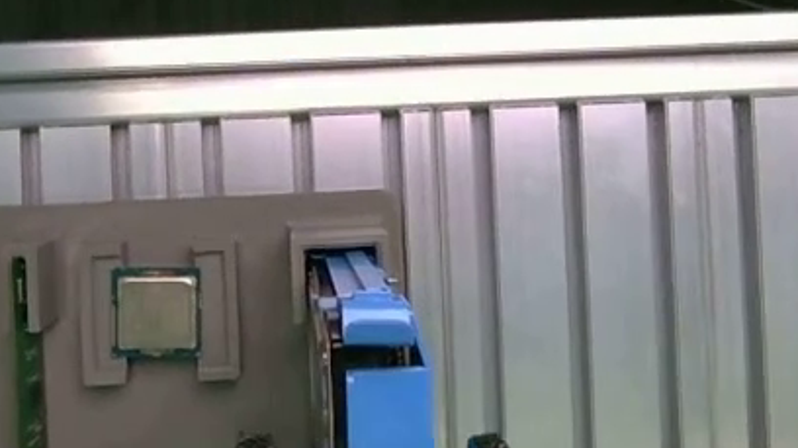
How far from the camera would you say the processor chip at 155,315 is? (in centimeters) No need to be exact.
Approximately 32 centimeters.
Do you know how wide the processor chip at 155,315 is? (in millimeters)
Approximately 35 millimeters.
